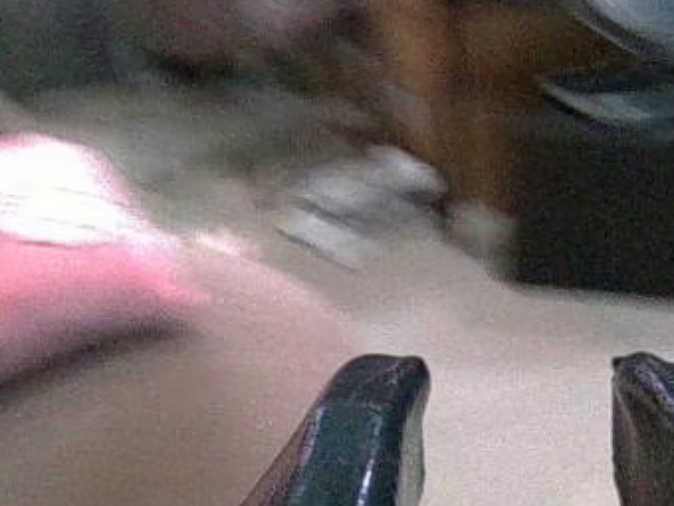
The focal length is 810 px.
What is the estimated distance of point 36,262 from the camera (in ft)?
1.988

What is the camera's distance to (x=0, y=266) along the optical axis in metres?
0.596

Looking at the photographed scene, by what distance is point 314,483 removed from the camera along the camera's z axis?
0.221 ft

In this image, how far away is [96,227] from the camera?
65.0 centimetres

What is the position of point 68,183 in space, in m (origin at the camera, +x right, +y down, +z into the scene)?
(-0.217, -0.055, 0.700)

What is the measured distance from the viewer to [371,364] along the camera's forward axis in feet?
0.326

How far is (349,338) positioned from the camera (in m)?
0.705

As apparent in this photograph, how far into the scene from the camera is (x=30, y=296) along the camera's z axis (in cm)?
59.5

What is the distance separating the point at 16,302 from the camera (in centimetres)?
58.9

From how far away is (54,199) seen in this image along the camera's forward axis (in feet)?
2.184
